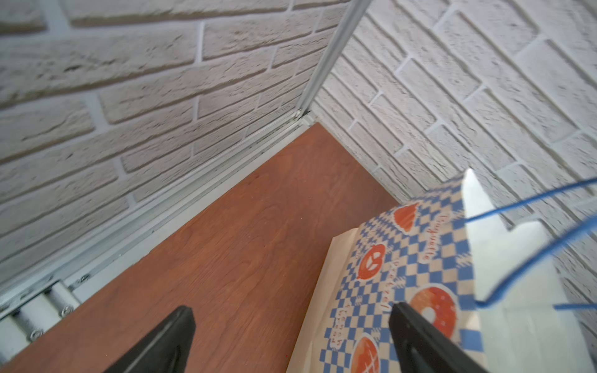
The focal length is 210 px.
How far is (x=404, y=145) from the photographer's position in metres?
0.563

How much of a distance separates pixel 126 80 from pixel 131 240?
9.16 inches

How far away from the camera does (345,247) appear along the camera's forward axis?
1.250ft

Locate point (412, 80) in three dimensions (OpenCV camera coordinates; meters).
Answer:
(0.272, -0.240, 0.480)

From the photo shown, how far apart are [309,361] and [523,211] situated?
1.963 feet

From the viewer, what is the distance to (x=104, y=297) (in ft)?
0.875

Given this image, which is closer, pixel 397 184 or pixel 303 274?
pixel 303 274

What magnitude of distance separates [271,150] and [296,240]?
21.6cm

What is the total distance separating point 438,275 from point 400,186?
504 mm

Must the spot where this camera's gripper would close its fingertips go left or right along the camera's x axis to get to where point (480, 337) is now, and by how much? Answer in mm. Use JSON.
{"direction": "right", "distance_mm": 115}

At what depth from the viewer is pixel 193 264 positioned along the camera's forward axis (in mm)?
322

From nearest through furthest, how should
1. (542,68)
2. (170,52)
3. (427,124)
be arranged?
(170,52) → (542,68) → (427,124)

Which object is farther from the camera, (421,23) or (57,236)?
(421,23)

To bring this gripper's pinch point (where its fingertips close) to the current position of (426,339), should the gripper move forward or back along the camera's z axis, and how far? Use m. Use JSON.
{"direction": "back", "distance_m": 0.025}

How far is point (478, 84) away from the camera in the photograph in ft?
1.386

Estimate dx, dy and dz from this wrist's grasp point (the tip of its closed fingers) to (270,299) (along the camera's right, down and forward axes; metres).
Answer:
(-0.038, 0.116, 0.250)

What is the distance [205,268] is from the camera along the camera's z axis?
0.326 m

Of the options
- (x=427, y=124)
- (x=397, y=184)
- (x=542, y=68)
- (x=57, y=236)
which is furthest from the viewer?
(x=397, y=184)

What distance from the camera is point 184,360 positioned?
0.082 meters

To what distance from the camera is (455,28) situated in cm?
39.5

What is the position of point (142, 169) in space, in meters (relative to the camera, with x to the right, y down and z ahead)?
(-0.215, -0.031, 0.296)

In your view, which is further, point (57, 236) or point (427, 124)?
point (427, 124)

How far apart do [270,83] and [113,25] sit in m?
0.274

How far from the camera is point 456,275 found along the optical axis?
16.1cm

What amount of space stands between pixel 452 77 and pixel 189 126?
1.716ft

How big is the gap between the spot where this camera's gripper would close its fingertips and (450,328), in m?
0.123

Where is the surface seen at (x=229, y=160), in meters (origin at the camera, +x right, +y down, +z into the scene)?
(-0.141, -0.064, 0.456)
